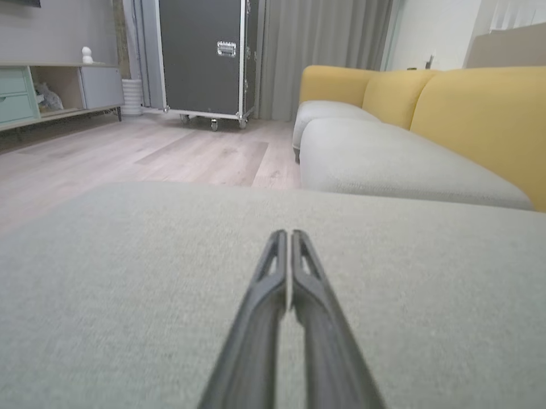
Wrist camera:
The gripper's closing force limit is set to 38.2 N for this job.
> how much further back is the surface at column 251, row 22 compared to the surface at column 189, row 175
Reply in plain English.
Relative to the camera, the surface at column 251, row 22 is deeper than the surface at column 189, row 175 by 108 cm.
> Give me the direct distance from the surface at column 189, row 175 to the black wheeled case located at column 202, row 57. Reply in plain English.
A string stretched from the surface at column 189, row 175 to the black wheeled case located at column 202, row 57 would measure 138 cm.
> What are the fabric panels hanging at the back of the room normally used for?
Curtains are used to cover a window and block light or give privacy.
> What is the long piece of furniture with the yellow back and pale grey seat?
A sofa
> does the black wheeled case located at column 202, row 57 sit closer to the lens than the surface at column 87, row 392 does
no
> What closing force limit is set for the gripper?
38.2 N
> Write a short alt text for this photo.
A gripper's view over a pale grey surface in a living room with a yellow-backed sofa and a black wheeled case.
